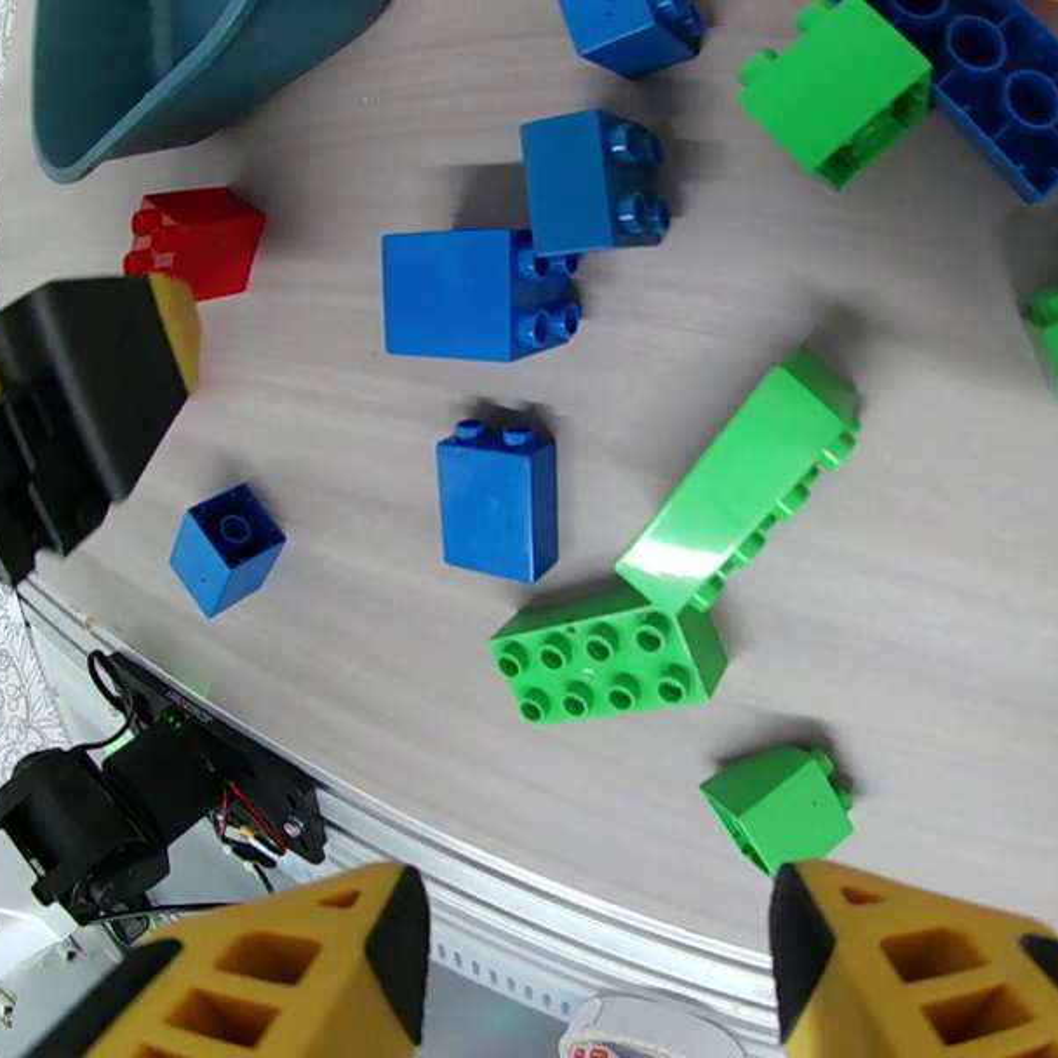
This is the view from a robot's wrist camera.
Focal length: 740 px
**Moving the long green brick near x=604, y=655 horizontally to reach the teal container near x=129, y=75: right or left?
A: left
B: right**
A

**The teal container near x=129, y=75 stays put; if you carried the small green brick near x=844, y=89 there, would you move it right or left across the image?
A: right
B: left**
B

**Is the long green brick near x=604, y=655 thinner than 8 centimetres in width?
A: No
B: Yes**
B

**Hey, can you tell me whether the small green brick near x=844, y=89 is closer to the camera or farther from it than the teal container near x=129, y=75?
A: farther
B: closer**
B

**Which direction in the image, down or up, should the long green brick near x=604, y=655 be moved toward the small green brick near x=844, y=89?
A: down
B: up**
B

